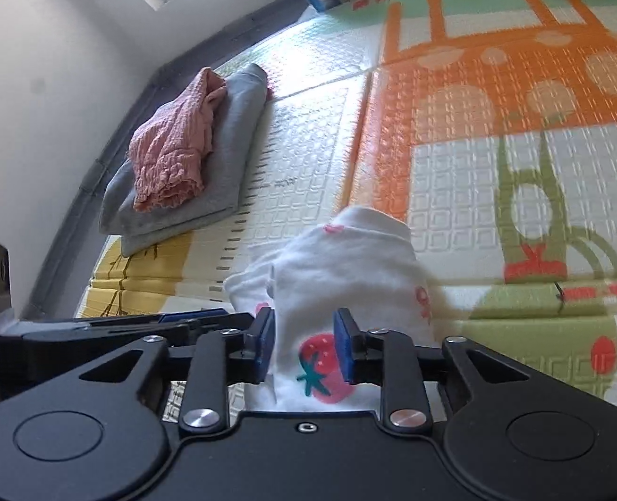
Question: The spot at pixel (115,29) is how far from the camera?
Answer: Approximately 151.4 cm.

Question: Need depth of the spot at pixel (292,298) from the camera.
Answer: Approximately 20.2 cm.

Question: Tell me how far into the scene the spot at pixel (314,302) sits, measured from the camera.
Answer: Approximately 19.7 cm.

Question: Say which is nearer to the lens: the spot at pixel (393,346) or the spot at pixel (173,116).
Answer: The spot at pixel (393,346).

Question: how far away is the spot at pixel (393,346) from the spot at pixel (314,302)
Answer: Approximately 11.2 cm.

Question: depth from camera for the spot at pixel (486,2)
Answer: Approximately 36.1 cm.

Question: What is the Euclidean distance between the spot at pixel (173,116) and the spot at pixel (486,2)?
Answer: Approximately 47.5 cm.

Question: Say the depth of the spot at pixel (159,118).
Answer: Approximately 46.6 cm.

